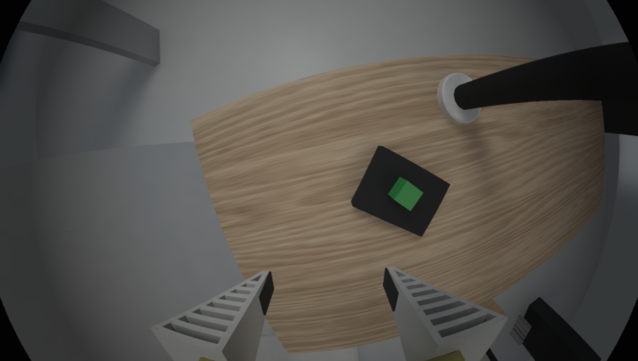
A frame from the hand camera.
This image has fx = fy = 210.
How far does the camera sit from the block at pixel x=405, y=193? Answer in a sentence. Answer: The block at pixel x=405, y=193 sits about 27 centimeters away.
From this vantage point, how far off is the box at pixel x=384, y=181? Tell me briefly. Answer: Roughly 31 centimeters from the viewpoint.
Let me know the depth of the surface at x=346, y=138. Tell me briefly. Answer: Around 32 centimeters.
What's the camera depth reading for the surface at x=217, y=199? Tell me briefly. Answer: Depth: 35 centimeters.
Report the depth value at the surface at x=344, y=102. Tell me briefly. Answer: Around 31 centimeters.
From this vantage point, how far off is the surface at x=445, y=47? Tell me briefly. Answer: Maybe 81 centimeters.
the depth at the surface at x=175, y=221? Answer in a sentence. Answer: Its depth is about 44 centimeters.
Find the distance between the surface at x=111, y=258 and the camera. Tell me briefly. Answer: Somewhere near 23 centimeters.
